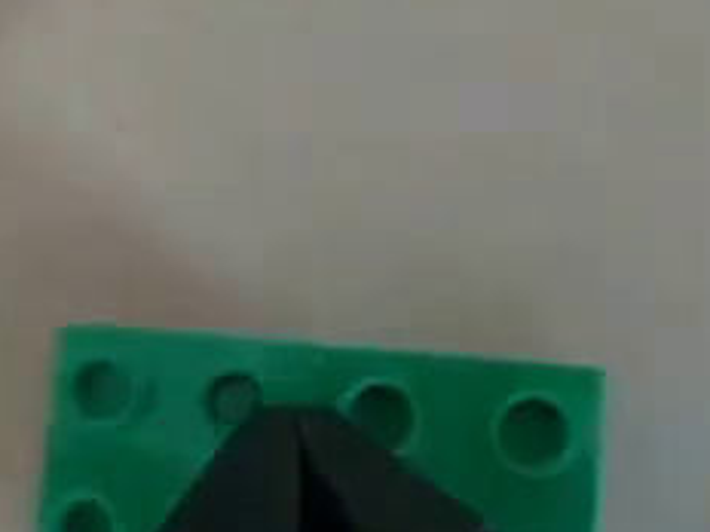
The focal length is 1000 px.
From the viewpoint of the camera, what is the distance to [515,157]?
0.447 feet

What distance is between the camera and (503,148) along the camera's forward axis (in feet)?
0.45

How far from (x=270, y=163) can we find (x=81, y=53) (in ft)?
0.11

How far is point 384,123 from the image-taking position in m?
0.14

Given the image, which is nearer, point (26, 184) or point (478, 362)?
point (478, 362)

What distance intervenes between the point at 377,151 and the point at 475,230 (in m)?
0.02

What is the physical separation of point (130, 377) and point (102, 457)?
0.034 feet

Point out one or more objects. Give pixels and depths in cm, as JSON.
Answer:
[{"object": "green block", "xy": [123, 429], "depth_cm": 12.0}]

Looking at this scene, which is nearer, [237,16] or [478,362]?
[478,362]

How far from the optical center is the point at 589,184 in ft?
0.44

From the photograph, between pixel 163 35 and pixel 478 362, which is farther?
pixel 163 35

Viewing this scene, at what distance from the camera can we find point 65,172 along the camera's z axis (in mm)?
141

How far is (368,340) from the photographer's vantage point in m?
0.14

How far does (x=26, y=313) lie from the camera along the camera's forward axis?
139mm

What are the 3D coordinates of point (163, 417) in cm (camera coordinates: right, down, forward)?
(-2.4, 1.9, 12.0)

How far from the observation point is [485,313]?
0.438 feet

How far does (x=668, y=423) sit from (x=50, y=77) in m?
0.10

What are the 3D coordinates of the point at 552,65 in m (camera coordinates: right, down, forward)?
(0.026, -0.027, 0.138)
